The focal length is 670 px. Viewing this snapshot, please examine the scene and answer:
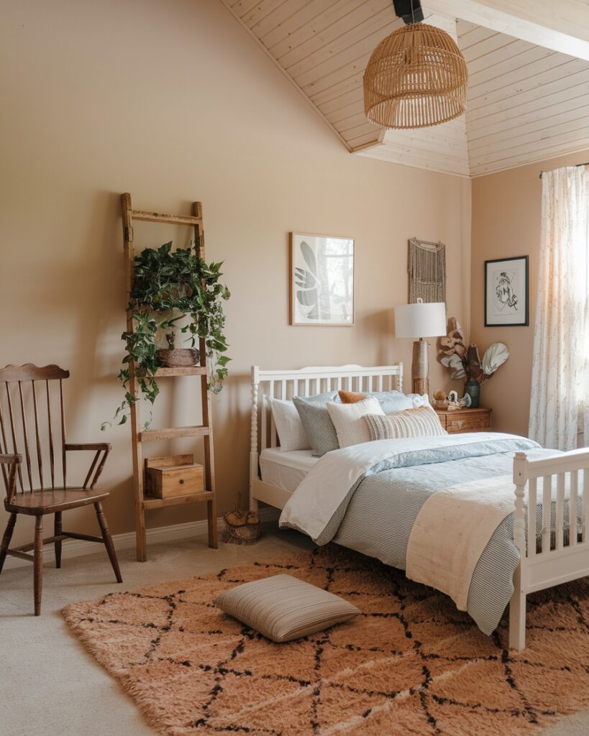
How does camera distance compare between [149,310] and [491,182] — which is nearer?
[149,310]

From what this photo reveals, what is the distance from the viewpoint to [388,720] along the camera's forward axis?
2.13 meters

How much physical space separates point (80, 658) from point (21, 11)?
10.6 ft

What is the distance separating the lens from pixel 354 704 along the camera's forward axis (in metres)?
2.23

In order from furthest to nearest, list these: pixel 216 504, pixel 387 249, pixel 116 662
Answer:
pixel 387 249
pixel 216 504
pixel 116 662

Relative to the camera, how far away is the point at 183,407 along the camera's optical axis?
4.14 metres

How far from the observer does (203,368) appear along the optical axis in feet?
12.8

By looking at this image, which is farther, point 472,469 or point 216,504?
point 216,504

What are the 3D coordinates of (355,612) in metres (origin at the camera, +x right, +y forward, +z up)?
(0.26, 2.81, -1.03)

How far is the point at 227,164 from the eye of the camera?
4273 millimetres

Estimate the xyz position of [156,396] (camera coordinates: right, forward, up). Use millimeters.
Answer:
(-816, 3939, -168)

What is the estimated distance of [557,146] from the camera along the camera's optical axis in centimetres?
482

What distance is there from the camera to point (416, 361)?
497cm

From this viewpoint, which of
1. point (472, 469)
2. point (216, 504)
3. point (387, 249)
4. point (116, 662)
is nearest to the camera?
point (116, 662)

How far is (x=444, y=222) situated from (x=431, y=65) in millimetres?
2785

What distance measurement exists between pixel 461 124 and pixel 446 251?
0.99 metres

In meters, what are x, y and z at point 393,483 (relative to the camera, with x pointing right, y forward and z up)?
(0.47, 3.17, -0.55)

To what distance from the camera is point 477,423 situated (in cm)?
523

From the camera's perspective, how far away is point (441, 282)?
544 centimetres

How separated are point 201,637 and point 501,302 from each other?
3.71m

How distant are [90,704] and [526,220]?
4.44 meters

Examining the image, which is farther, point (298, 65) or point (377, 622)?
point (298, 65)

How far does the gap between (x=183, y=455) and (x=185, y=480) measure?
0.69ft
